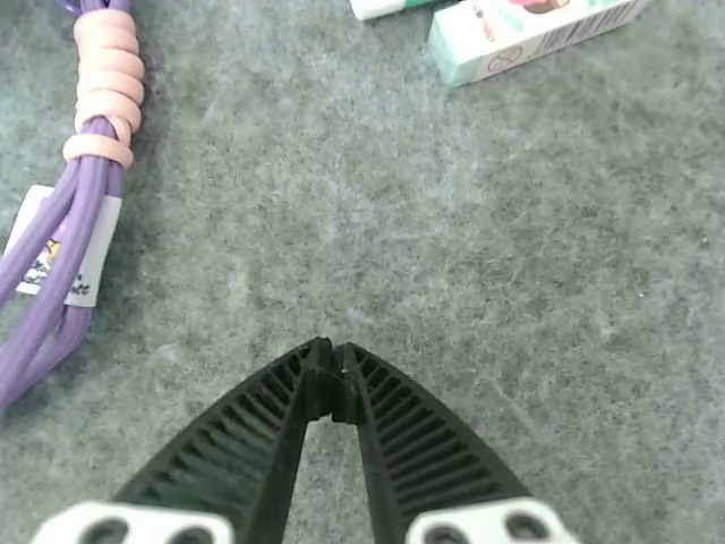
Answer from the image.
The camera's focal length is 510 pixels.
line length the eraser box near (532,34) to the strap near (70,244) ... 14.4 centimetres
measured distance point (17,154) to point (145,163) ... 3.9 centimetres
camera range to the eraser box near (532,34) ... 15.0 centimetres
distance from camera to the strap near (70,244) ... 14.2 centimetres
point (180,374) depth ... 15.5 centimetres
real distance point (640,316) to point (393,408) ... 9.0 centimetres
